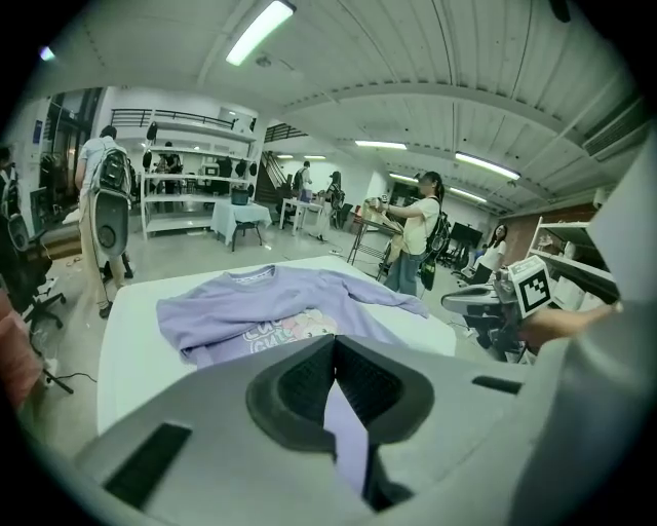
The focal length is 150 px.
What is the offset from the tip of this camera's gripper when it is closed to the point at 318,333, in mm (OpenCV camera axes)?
(-35, 102, 199)

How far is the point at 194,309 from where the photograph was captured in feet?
0.793

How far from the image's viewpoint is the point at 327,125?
322.7 centimetres

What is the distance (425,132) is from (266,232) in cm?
388.1

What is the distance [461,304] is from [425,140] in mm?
3975

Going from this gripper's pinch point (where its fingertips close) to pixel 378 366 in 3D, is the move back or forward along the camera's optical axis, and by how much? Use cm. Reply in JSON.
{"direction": "back", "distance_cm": 3.9}

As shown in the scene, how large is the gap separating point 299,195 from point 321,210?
0.681m

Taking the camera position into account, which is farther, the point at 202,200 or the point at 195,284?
the point at 202,200

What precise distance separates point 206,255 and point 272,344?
7.376ft

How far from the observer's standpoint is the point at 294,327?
1.003 feet

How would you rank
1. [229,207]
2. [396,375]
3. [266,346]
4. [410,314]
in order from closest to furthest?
[396,375] < [266,346] < [410,314] < [229,207]

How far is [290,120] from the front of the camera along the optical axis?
2.922 meters

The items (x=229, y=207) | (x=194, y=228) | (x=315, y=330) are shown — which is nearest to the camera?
(x=315, y=330)

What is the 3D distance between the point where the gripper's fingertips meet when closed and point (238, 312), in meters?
0.268

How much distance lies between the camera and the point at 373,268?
114.93 inches

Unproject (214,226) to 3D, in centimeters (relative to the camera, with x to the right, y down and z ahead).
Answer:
(-185.3, -52.8, 207.6)

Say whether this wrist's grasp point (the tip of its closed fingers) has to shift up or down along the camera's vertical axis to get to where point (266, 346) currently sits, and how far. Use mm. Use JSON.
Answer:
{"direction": "down", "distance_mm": 104}

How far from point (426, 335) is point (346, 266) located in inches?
16.22

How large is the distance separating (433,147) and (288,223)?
4.102 meters

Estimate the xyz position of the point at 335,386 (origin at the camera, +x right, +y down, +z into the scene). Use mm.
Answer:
(6, 212, 216)

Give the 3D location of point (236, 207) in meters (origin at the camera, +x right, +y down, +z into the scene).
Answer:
(-1.353, -0.756, 1.948)

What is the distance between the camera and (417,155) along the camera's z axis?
3.486 m

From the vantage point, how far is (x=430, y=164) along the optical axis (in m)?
3.724

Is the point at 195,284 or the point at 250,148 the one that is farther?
the point at 250,148

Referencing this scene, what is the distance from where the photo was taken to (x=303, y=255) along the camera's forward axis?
8.687 feet

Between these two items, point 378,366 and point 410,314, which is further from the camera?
point 410,314

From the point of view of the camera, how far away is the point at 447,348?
0.341m
